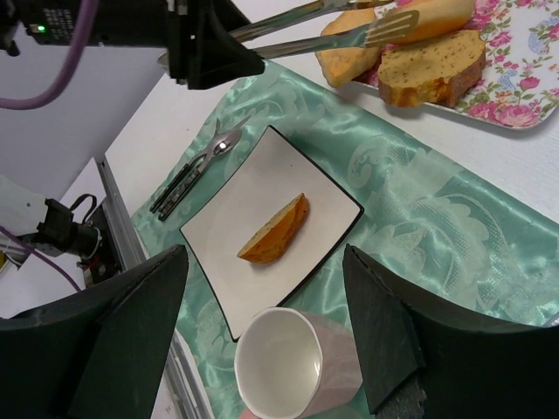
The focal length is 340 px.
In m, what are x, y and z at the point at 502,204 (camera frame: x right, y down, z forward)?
(0.200, -0.009, 0.304)

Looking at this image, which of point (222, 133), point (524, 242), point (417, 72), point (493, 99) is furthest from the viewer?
point (222, 133)

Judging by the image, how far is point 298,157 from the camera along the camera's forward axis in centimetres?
45.5

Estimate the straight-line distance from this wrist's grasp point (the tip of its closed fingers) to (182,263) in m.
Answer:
0.04

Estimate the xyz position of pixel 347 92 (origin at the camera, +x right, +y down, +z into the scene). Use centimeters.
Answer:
(9.2, -16.7, 46.3)

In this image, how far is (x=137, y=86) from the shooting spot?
2.803 feet

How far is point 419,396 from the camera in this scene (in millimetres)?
74

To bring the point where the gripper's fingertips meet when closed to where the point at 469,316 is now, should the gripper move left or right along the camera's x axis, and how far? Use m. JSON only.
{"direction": "right", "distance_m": 0.049}

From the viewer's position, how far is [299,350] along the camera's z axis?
0.31 metres

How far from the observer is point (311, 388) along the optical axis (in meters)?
0.30

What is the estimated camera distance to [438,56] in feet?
1.21

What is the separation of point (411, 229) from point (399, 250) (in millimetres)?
25

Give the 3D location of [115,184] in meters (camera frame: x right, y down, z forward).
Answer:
(-0.368, -0.068, 0.764)

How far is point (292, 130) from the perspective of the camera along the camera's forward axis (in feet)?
1.61

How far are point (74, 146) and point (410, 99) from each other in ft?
2.70

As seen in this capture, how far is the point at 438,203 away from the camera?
0.34 m

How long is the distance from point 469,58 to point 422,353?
37.2 centimetres

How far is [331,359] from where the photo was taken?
0.25m

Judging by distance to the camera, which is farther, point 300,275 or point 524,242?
point 300,275

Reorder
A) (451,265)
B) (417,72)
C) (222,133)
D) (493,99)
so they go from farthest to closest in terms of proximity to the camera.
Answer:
(222,133) → (417,72) → (493,99) → (451,265)

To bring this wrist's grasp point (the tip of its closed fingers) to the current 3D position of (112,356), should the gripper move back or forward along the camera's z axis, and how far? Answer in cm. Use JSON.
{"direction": "back", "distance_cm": 7.0}

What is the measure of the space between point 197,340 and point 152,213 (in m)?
0.28

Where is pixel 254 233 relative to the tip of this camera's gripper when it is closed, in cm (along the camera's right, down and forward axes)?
(-2.7, 0.8, 30.3)

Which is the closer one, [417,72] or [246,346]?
[246,346]

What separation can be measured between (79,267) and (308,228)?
549 millimetres

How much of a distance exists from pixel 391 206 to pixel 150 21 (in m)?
0.29

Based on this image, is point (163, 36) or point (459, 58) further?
point (459, 58)
